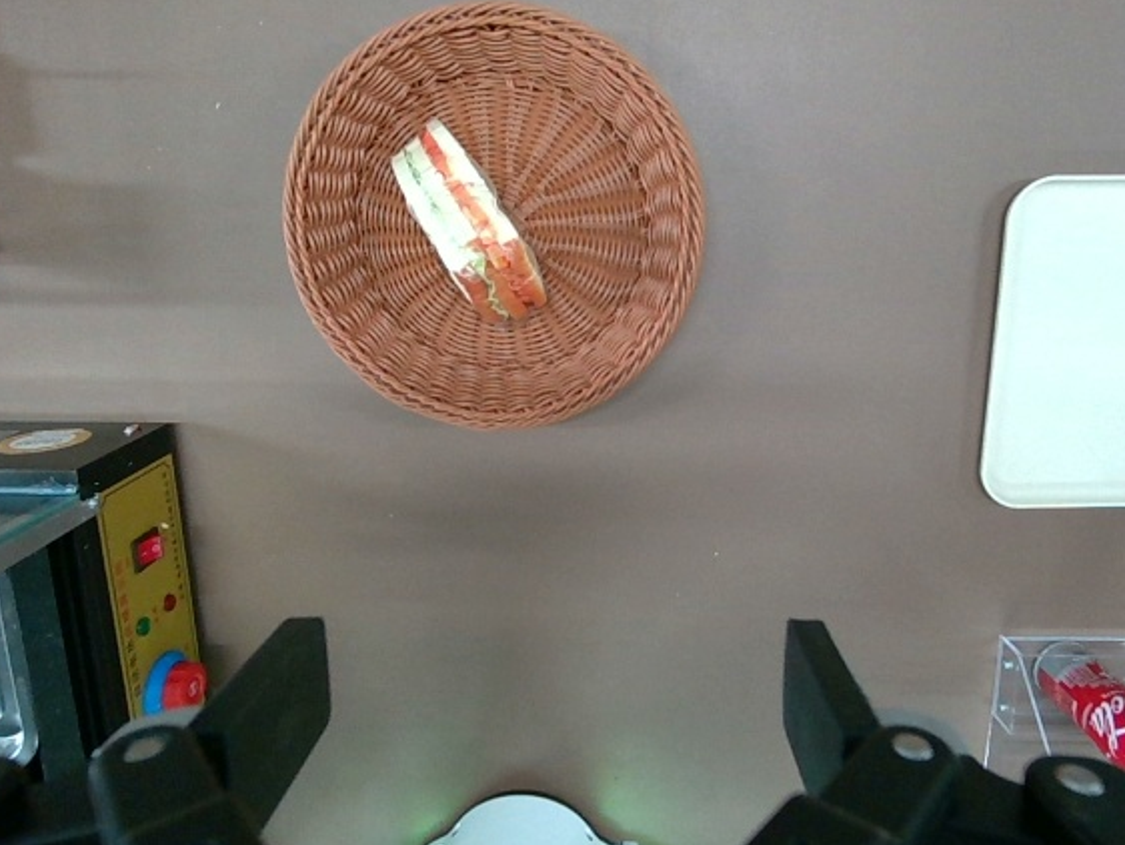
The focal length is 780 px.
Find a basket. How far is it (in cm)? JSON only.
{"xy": [615, 323], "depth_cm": 59.3}
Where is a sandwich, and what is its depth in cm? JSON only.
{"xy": [467, 217], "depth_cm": 48.6}
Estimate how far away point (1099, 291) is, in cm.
60.4
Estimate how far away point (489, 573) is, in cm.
66.3
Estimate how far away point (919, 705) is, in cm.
68.9
